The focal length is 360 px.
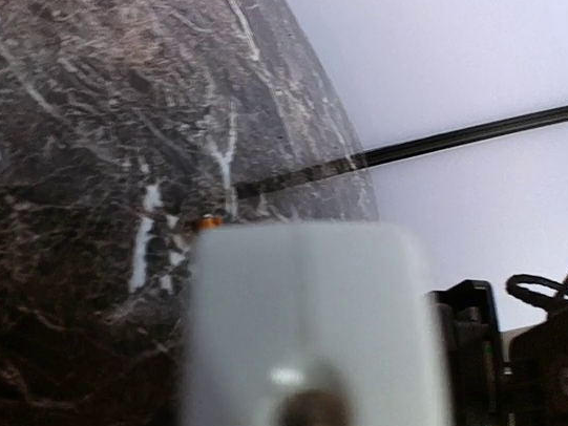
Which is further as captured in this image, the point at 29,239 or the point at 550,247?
the point at 550,247

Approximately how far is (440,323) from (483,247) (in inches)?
28.77

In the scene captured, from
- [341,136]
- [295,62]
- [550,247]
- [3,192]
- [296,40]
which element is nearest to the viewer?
[3,192]

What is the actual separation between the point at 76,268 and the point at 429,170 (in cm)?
88.8

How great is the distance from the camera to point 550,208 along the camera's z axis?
0.695 metres

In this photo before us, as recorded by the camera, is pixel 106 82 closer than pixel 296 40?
Yes

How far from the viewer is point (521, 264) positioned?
69.0 centimetres

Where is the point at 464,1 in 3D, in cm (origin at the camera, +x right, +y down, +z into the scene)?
(29.3, -33.6, 45.9)

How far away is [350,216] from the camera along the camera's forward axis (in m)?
0.443

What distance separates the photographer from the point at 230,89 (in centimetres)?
19.5

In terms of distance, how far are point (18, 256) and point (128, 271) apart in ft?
0.120

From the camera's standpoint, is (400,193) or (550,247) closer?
(550,247)

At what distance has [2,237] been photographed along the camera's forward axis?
0.205 ft

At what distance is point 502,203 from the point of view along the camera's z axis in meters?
0.752

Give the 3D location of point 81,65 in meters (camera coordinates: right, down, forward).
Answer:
(-0.062, -0.047, 0.094)

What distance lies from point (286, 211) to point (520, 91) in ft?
2.477

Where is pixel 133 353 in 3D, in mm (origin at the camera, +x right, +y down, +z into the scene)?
(-43, 40, 92)

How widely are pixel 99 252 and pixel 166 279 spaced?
0.095ft

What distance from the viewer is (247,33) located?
0.246 m

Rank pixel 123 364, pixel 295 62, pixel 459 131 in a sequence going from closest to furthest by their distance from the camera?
pixel 123 364
pixel 295 62
pixel 459 131

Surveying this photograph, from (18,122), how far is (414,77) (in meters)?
0.689

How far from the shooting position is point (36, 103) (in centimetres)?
7.7

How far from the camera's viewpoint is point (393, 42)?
21.53 inches
